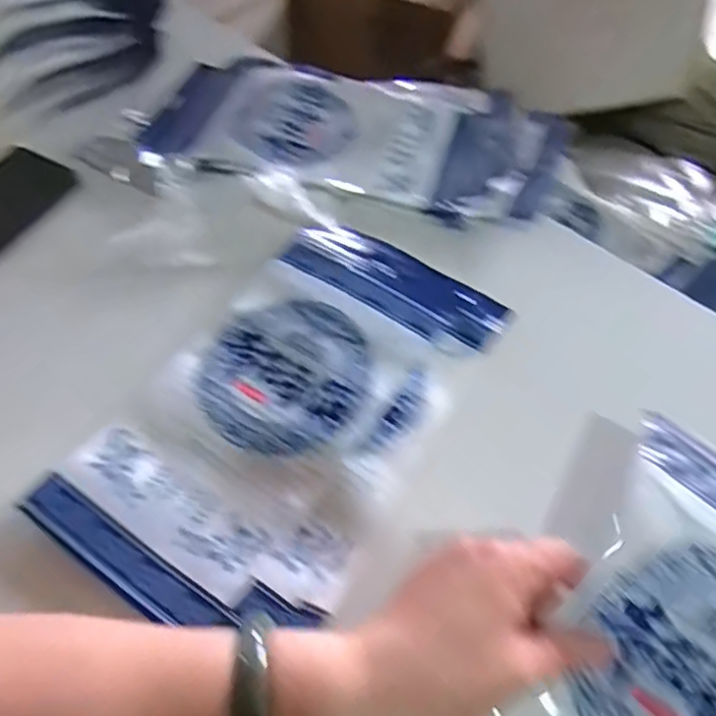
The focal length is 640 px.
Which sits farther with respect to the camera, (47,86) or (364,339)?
(47,86)

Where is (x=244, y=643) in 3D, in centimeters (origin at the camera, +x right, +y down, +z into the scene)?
(-5.1, 12.8, 28.4)

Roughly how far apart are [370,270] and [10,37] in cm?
39.0

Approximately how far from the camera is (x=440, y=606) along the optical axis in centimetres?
29.9

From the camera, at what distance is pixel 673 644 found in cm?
31.6

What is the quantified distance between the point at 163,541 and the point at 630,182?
34.99 inches

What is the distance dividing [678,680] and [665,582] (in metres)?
0.05

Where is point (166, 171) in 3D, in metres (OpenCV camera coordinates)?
(-0.173, -0.169, 0.577)

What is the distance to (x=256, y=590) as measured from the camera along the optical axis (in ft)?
1.23

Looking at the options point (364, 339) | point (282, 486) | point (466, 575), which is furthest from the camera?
point (364, 339)

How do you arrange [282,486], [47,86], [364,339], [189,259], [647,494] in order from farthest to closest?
[47,86] → [189,259] → [364,339] → [282,486] → [647,494]

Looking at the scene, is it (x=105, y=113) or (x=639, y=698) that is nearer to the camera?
(x=639, y=698)

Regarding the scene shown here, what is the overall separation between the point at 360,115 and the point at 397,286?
232 mm

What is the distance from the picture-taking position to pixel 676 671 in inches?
12.43

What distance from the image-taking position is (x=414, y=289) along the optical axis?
1.673 ft

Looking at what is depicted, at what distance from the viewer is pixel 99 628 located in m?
0.28

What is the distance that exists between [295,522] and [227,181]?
1.046ft

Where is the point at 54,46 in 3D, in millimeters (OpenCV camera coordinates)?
(-287, -295, 603)

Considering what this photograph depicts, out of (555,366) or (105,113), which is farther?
(105,113)

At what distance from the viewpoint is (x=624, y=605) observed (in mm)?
317

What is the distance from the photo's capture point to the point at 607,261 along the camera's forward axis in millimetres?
532

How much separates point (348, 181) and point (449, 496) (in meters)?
0.30

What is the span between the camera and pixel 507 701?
28.9 cm
